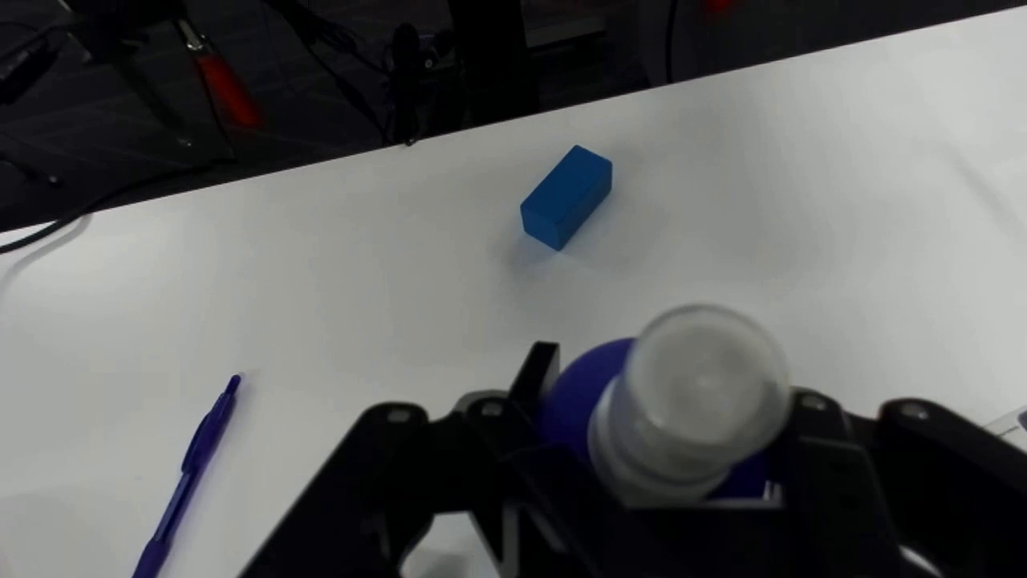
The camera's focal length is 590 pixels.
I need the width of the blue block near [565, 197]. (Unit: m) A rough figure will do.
The physical width of the blue block near [565, 197] comes out to 0.04m.
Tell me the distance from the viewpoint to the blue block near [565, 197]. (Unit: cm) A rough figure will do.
In camera coordinates, the blue block near [565, 197] has a depth of 37cm.
